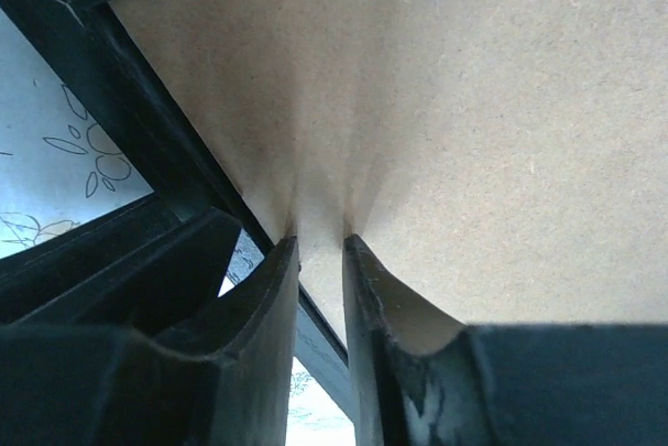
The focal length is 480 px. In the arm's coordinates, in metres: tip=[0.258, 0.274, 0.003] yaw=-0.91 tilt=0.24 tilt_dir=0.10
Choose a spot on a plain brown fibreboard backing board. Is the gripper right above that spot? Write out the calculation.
Plain brown fibreboard backing board: pixel (481, 88)
Where the gripper would land: (318, 237)
Error right in the picture ≈ 0.044 m
Error up in the picture ≈ 0.050 m
Picture right, in the arm's axes = (cos(yaw), sin(yaw)) = (cos(-0.91), sin(-0.91)) = (0.614, -0.790)
Picture up, in the arm's axes = (-sin(yaw), cos(yaw)) = (0.790, 0.614)
Move = error right × picture right + error up × picture up = 0.044 × (0.614, -0.790) + 0.050 × (0.790, 0.614) = (0.067, -0.004) m
Target = tip + move = (0.258, 0.274) + (0.067, -0.004) = (0.325, 0.270) m
Length of the move = √(0.067² + (-0.004)²) = 0.067 m
Lined up (within 0.02 m)? 0.067 ≥ 0.02, so no
